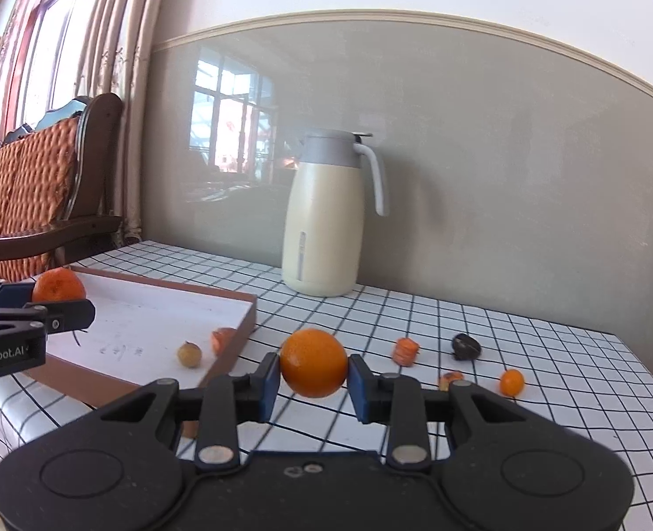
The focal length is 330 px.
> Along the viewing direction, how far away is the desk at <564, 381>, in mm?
342 mm
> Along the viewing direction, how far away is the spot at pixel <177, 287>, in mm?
415 mm
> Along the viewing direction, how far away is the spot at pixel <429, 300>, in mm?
587 mm
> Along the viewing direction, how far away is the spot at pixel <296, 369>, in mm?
133 mm
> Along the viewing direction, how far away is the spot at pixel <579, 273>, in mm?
525 mm
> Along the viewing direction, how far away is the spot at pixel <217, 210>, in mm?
741 mm
